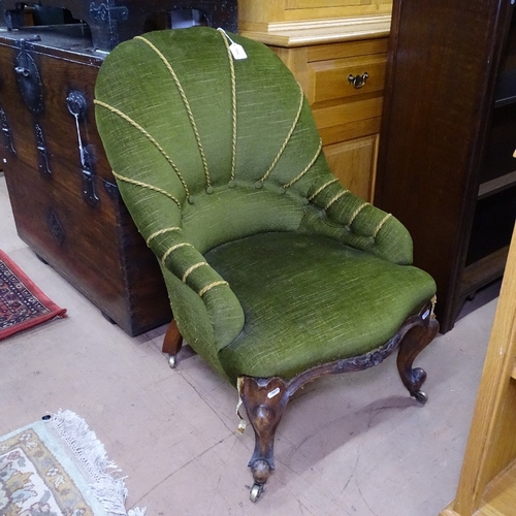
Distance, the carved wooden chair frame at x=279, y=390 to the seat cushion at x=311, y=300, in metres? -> 0.23m
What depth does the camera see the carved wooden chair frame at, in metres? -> 1.96m
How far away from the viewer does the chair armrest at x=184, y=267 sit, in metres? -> 2.01m
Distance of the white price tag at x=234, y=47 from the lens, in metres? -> 2.25m
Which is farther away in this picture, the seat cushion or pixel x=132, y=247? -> Pixel x=132, y=247
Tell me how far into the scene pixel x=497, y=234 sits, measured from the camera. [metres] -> 3.04m
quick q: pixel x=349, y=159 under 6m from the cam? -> Yes
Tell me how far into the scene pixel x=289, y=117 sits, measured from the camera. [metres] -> 2.31m
